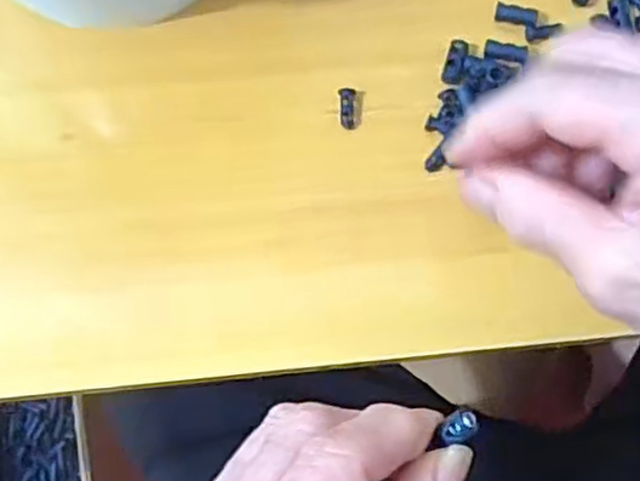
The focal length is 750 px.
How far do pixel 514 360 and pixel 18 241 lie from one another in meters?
0.276

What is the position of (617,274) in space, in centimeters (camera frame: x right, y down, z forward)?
(7.9, 0.9, 19.4)

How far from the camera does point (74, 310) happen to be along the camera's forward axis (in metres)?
0.402

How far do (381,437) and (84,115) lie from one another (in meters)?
0.287

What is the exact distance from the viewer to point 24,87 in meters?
0.392

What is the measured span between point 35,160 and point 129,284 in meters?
0.081

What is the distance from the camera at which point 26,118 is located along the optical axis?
1.288 feet

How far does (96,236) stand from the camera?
16.28 inches

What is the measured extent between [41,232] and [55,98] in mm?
70

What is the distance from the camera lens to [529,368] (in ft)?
1.399

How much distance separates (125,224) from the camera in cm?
42.4

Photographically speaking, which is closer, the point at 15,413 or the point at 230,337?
the point at 230,337

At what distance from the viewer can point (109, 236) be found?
418 mm

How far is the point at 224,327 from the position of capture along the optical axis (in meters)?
0.447

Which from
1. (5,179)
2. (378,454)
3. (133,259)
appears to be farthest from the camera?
(133,259)

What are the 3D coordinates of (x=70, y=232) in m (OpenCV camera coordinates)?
(-0.131, -0.004, 0.405)

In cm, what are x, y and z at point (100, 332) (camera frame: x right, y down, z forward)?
(-11.7, 4.9, 40.7)

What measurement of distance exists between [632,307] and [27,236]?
0.302m

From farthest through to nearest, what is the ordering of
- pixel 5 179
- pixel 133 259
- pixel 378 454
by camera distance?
pixel 133 259
pixel 5 179
pixel 378 454

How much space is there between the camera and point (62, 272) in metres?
0.399

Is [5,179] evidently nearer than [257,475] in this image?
No

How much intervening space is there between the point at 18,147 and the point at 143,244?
0.082 metres

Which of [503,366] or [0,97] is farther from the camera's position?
[503,366]
